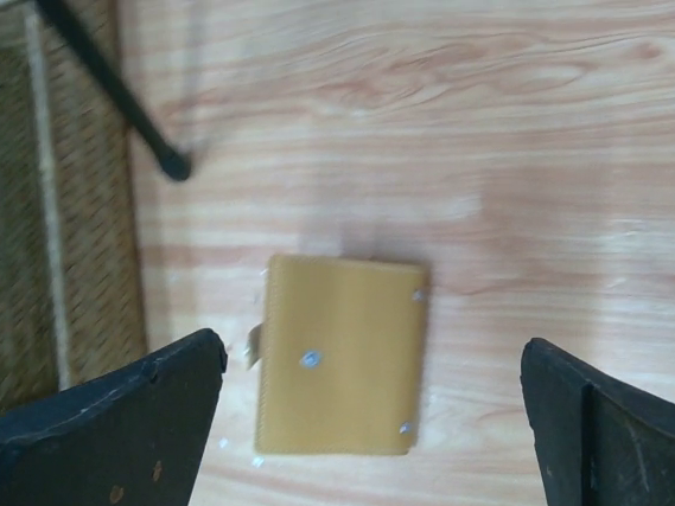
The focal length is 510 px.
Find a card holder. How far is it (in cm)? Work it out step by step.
Position in the image: (344, 325)
Edge pixels: (334, 453), (347, 260)
Size in the image = √((347 − 334)² + (453 − 260)²) = 193 px
True size ≈ 10.1 cm
Depth = focal length × true size ÷ size in the image = 510 × 10.1 ÷ 193 = 26.7 cm
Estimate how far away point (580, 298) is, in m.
0.258
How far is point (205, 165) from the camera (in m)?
0.324
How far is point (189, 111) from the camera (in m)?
0.327
